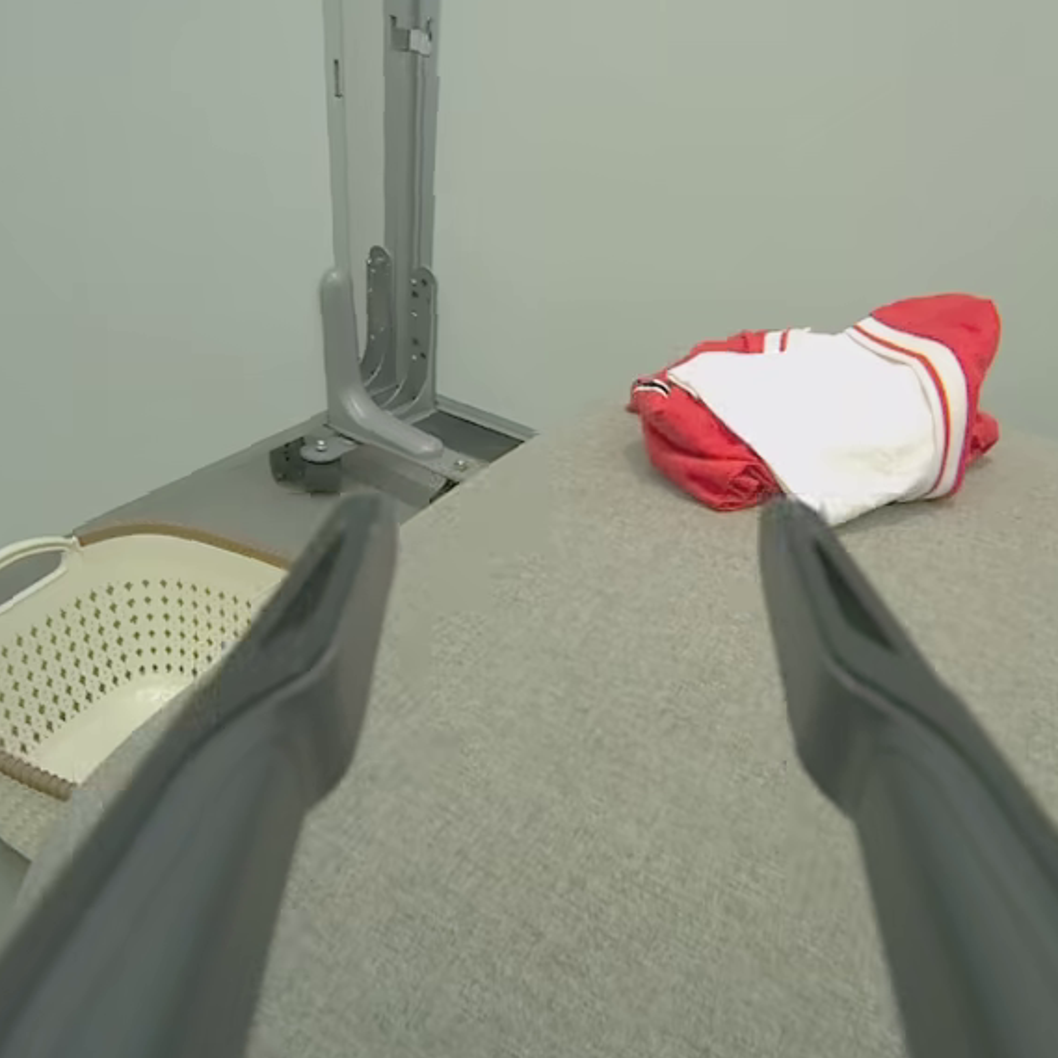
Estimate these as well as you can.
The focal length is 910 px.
- Give me the depth of the cloth at pixel (817, 417). (Unit: cm)
= 40.7
- How wide should I open the fingers to get around the cloth at pixel (817, 417)? (Unit: cm)
= 14.5
